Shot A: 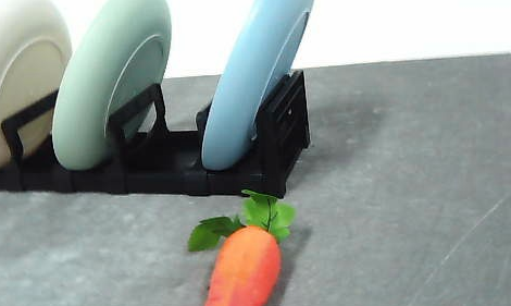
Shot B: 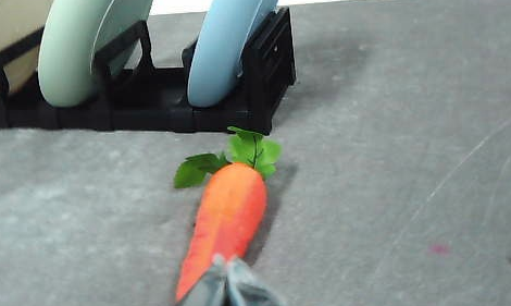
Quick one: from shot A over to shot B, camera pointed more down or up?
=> down
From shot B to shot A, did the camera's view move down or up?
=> up
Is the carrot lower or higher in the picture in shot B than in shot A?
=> higher
